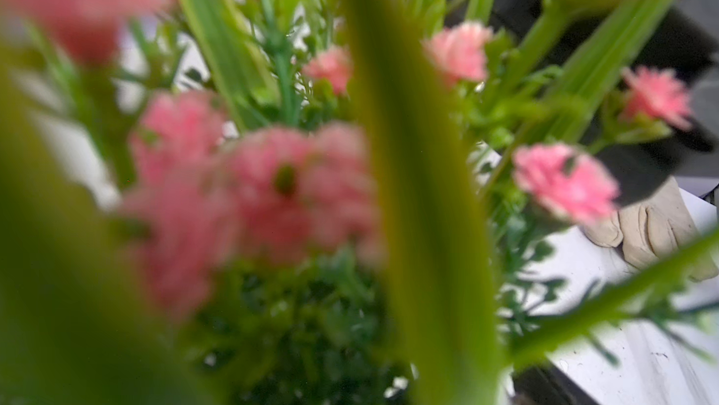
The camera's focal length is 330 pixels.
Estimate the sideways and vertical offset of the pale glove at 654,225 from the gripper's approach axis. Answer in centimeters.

Right 32.6 cm and down 12.1 cm.

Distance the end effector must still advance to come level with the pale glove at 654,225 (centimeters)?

Approximately 24.6 cm.

